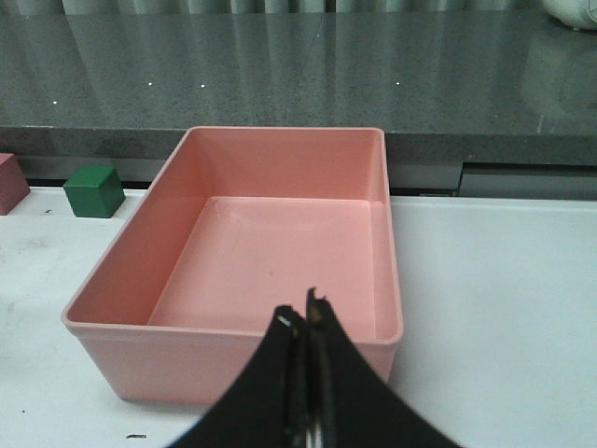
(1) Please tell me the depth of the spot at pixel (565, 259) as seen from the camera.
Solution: About 20 inches
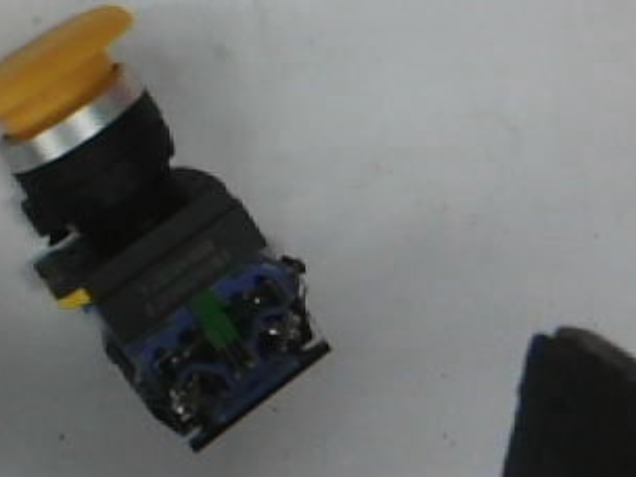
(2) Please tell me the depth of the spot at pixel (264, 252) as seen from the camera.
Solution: About 7 inches
